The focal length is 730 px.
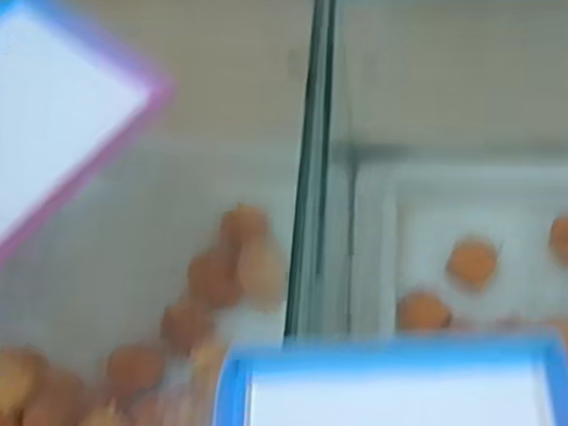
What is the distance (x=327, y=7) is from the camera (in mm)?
680

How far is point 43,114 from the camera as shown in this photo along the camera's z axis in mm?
752

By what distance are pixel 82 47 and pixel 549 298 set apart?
605mm

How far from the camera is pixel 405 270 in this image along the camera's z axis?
0.907 meters

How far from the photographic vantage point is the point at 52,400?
32.24 inches

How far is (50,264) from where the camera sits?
35.57 inches

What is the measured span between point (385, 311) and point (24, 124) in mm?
429

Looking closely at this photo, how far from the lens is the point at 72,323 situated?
921 mm

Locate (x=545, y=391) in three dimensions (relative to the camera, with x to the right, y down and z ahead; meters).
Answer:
(0.176, 0.119, 0.483)

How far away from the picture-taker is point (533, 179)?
3.156 ft

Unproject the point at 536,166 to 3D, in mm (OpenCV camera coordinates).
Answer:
(353, -65, 977)

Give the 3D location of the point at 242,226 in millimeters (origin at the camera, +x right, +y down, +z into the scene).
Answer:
(-47, 14, 909)

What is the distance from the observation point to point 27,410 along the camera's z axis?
0.812 m

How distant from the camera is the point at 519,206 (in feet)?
3.097
